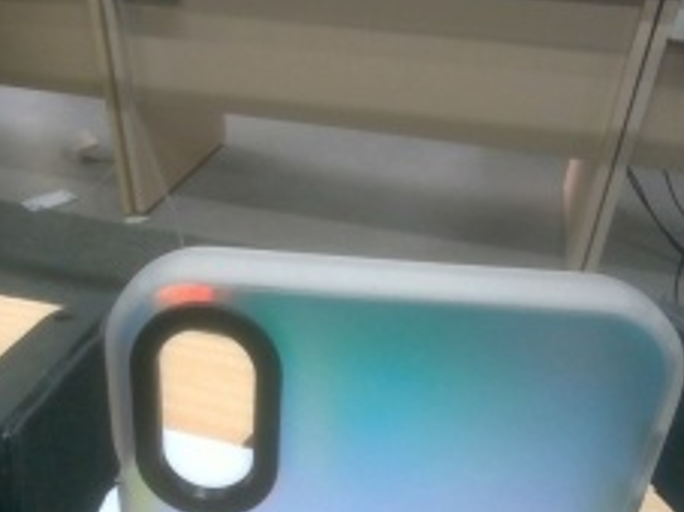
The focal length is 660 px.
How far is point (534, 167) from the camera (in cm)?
222.5
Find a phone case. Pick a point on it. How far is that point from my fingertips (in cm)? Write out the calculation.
Where the fingertips would meet: at (368, 325), depth ~ 11.2 cm
Phone case: at (468, 384), depth ~ 7.8 cm
Ahead = object depth - fingertip depth = 7.8 - 11.2 = -3.4 cm
Right of the fingertips ~ 0.9 cm
Down from the fingertips ~ 0.5 cm
Distance = sqrt(ahead**2 + right**2 + down**2) = sqrt((-3.4)**2 + 0.9**2 + 0.5**2) = 3.6 cm
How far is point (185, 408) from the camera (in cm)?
35.4
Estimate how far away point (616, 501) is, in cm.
8.4
